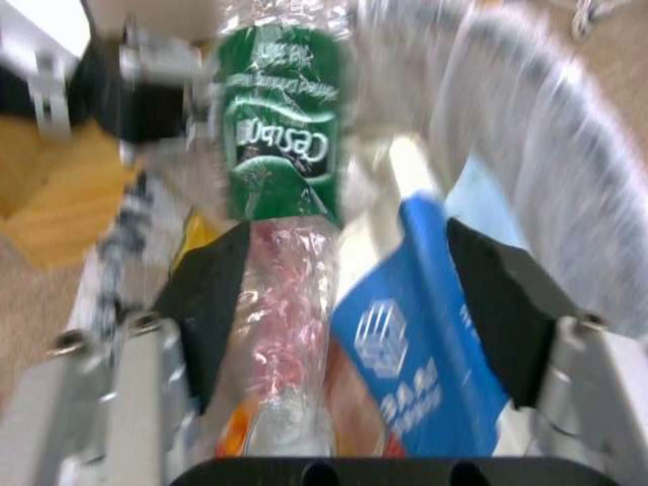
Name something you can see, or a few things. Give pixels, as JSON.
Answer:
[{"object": "carton", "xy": [412, 337]}, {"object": "bottle", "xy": [283, 155]}]

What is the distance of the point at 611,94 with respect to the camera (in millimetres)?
727
